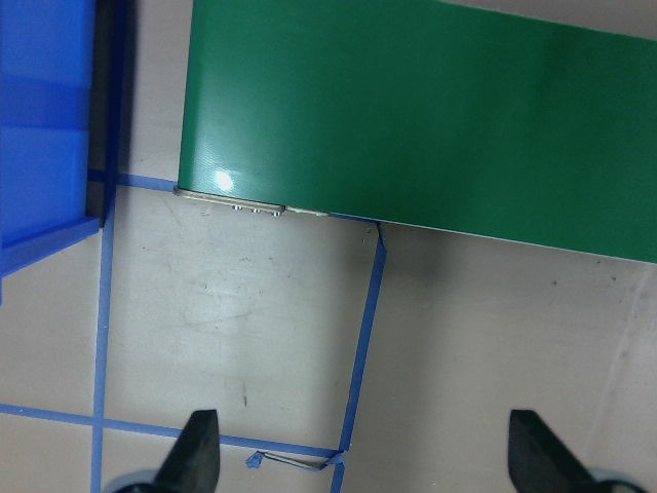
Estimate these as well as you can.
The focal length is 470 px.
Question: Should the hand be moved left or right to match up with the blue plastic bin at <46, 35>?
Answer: Left, judging by the image.

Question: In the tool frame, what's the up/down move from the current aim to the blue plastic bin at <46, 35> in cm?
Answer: Go 18.1 cm up.

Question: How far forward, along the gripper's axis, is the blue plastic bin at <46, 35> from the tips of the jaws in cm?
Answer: Still 17.1 cm.

